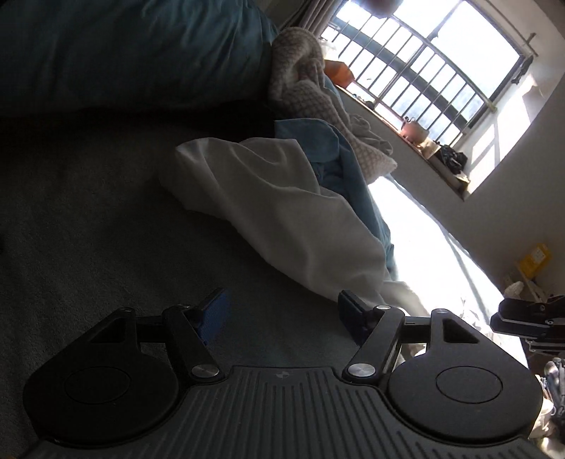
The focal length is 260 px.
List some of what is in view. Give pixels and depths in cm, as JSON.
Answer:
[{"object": "grey bed cover", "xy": [106, 219], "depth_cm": 17.6}]

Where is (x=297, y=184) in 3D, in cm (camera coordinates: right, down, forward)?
(1.2, -4.4, 24.2)

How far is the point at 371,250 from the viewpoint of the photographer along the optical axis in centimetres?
26.4

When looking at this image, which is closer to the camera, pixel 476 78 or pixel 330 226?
pixel 330 226

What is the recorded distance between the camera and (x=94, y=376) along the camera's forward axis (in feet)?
0.16

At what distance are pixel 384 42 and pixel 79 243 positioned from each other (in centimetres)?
234.5

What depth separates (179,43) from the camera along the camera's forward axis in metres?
0.20

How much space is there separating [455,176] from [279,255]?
1.78 metres

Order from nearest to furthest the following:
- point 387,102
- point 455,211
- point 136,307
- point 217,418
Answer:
1. point 217,418
2. point 136,307
3. point 455,211
4. point 387,102

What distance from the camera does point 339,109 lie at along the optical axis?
1.432 feet

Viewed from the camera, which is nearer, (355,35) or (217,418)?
(217,418)

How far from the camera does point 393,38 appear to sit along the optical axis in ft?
5.20

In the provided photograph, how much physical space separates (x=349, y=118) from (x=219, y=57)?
28.0 cm

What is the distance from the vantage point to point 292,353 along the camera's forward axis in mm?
196

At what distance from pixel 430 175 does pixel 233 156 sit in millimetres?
1580

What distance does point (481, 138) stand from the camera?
1.58 meters

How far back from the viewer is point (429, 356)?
6.1cm

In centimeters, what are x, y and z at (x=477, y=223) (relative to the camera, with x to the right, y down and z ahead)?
(131.6, -6.0, 144.5)
